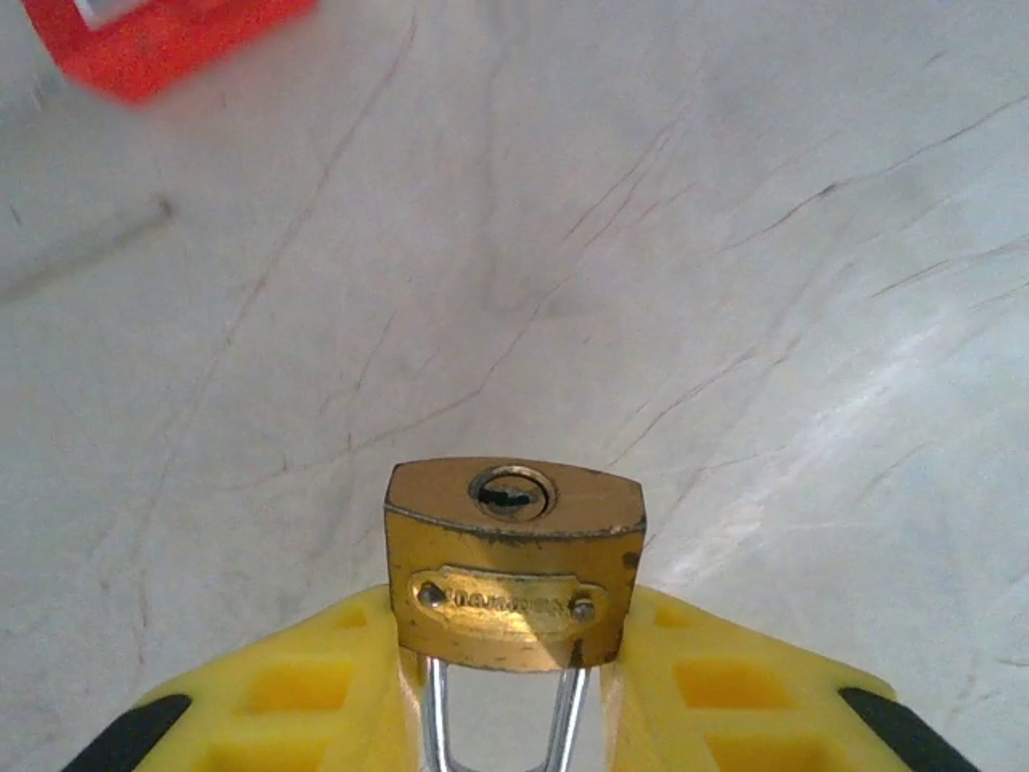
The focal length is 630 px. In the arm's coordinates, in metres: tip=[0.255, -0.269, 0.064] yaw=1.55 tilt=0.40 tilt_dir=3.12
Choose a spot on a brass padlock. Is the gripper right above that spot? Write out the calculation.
Brass padlock: pixel (515, 563)
Going straight down, the gripper lands at: (510, 627)
Error right in the picture ≈ 0.001 m
Error up in the picture ≈ 0.018 m
Picture right, in the arm's axes = (cos(yaw), sin(yaw)) = (cos(1.55), sin(1.55)) = (0.021, 1.000)
Picture up, in the arm's axes = (-sin(yaw), cos(yaw)) = (-1.000, 0.021)
Move = error right * picture right + error up * picture up = 0.001 * (0.021, 1.000) + 0.018 * (-1.000, 0.021) = (-0.018, 0.001) m
New position = tip + move = (0.255, -0.269) + (-0.018, 0.001) = (0.237, -0.268) m
Length of the move = sqrt((-0.018)^2 + 0.001^2) = 0.018 m
Lined up (within 0.02 m)? 0.018 < 0.02, so yes
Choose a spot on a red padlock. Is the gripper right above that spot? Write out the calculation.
Red padlock: pixel (153, 32)
Going straight down, the gripper lands at: (510, 627)
Error right in the picture ≈ -0.061 m
Error up in the picture ≈ 0.098 m
Picture right, in the arm's axes = (cos(yaw), sin(yaw)) = (cos(1.55), sin(1.55)) = (0.021, 1.000)
Picture up, in the arm's axes = (-sin(yaw), cos(yaw)) = (-1.000, 0.021)
Move = error right * picture right + error up * picture up = -0.061 * (0.021, 1.000) + 0.098 * (-1.000, 0.021) = (-0.099, -0.059) m
New position = tip + move = (0.255, -0.269) + (-0.099, -0.059) = (0.156, -0.328) m
Length of the move = sqrt((-0.099)^2 + (-0.059)^2) = 0.115 m
Lined up (within 0.02 m)? 0.115 >= 0.02, so no
